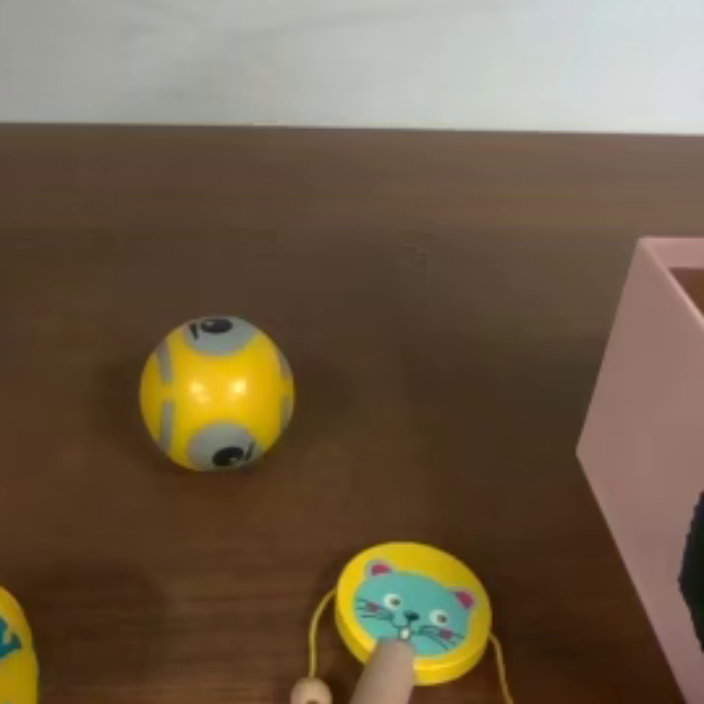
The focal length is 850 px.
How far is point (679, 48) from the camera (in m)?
0.61
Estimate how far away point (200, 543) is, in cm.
30.3
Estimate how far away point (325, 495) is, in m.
0.32
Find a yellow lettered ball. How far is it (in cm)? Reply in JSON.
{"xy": [215, 391], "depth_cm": 30.5}
